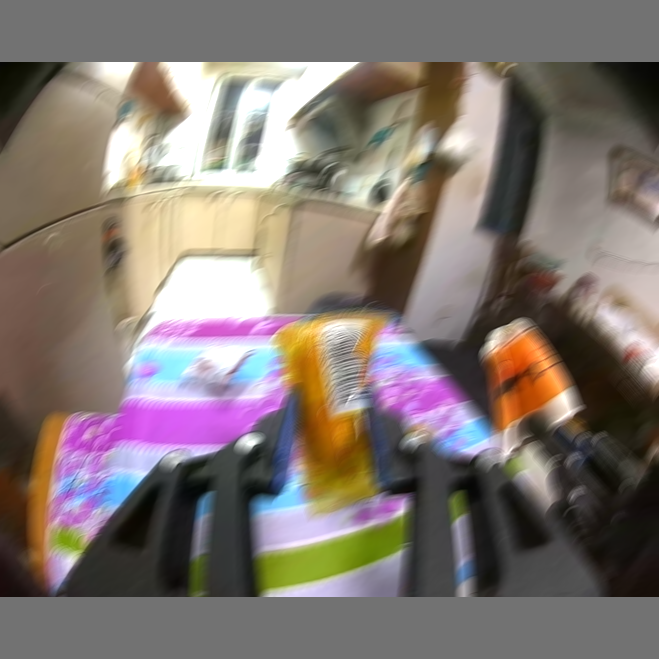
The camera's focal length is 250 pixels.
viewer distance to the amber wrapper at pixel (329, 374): 11.0 centimeters
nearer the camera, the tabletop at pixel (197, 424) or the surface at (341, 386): the surface at (341, 386)
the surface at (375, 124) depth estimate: 130.9 centimeters
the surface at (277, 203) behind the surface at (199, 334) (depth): 94.4 centimeters
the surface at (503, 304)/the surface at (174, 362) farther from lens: the surface at (503, 304)
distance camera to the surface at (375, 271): 141.1 centimeters
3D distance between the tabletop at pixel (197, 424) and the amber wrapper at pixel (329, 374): 26.7 centimeters
